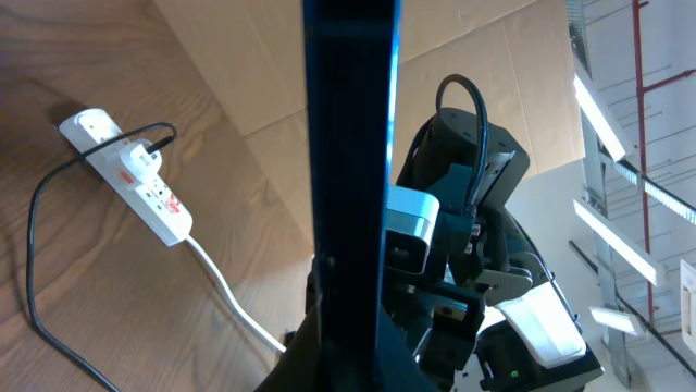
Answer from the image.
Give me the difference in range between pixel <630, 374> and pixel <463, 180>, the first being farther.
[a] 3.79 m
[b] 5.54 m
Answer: a
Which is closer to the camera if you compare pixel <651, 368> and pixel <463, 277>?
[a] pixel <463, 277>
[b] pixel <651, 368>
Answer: a
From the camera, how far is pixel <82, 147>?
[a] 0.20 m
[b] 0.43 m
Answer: b
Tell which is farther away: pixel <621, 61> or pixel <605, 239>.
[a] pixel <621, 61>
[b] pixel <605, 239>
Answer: b
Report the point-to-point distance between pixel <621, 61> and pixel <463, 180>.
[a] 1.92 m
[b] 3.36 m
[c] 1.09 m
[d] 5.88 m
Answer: b
